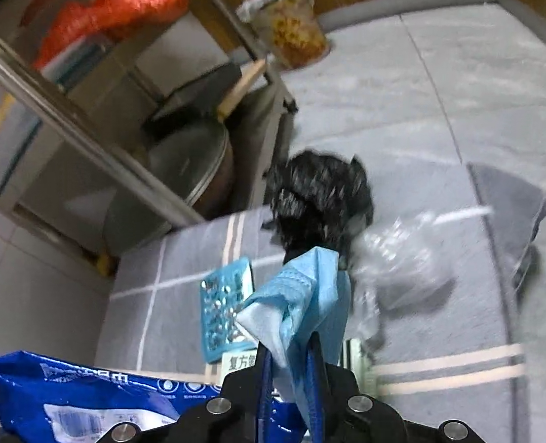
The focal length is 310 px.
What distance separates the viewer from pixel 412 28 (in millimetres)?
903

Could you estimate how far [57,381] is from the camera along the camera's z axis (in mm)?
115

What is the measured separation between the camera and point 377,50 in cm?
90.1

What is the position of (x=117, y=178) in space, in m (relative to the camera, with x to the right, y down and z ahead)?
(-0.190, -0.058, 0.349)

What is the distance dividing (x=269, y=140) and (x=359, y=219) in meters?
0.515

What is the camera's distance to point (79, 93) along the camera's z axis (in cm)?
29.1

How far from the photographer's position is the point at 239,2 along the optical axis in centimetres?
108.8

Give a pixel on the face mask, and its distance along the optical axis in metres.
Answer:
(305,299), 0.107 metres

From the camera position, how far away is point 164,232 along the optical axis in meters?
0.451

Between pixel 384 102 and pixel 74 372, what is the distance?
2.672 ft

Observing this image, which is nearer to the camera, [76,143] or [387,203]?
[387,203]

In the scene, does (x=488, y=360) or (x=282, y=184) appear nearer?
(x=488, y=360)

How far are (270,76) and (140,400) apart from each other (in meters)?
0.830

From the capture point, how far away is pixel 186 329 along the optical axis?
1.051 feet

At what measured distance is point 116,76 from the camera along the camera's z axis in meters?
0.343

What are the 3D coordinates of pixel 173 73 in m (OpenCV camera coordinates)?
(-0.355, -0.541, 0.993)

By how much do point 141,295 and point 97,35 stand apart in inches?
15.58
